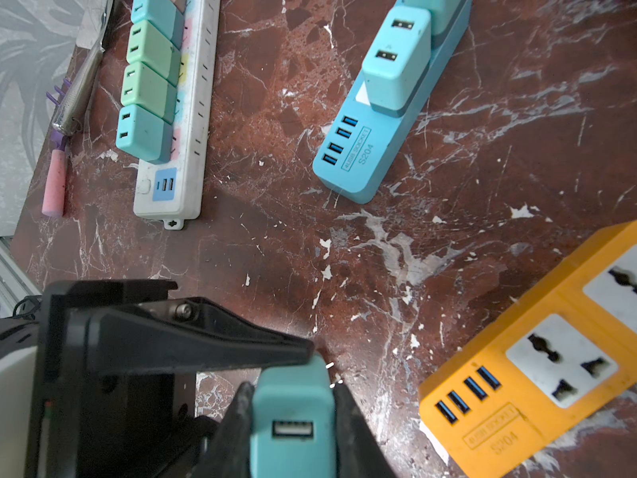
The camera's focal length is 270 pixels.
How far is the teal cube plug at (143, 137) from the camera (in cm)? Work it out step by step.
Real span ≈ 4.4 cm
Edge pixels: (134, 156), (154, 115)
Apparent span = √((154 − 134)² + (156 − 115)²) = 46 px
Depth = focal length × real span ÷ apparent span = 270 × 4.4 ÷ 46 = 25.8 cm
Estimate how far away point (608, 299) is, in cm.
13.9
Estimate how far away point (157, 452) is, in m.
0.125
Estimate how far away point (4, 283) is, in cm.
49.9
